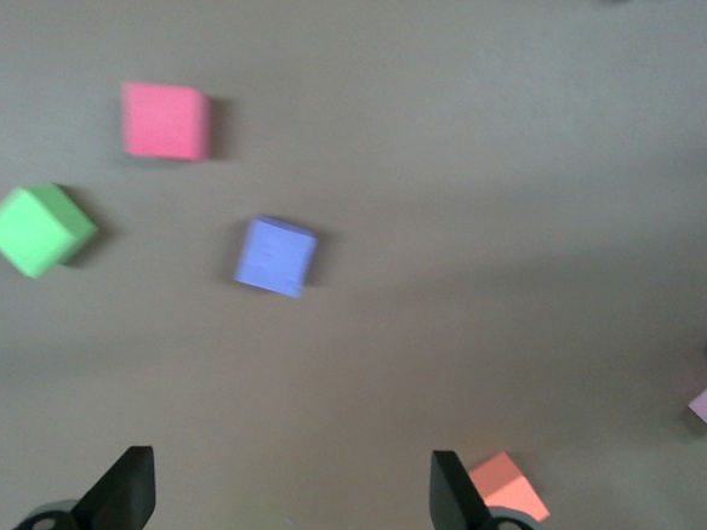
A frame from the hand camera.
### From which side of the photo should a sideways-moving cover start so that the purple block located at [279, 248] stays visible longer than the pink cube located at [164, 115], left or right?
left

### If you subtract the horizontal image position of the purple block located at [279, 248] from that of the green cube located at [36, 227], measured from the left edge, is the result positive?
no

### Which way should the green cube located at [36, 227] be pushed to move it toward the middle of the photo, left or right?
right

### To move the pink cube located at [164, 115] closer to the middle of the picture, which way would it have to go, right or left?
right

